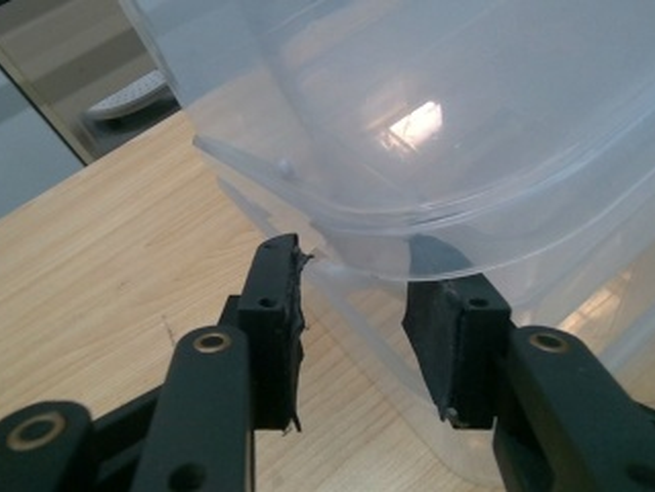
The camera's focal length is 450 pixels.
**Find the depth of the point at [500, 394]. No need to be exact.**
8 centimeters.

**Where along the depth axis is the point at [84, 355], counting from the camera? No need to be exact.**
The camera is 30 centimeters from the point at [84, 355].

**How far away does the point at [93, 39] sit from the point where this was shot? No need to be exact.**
That's 120 centimeters.

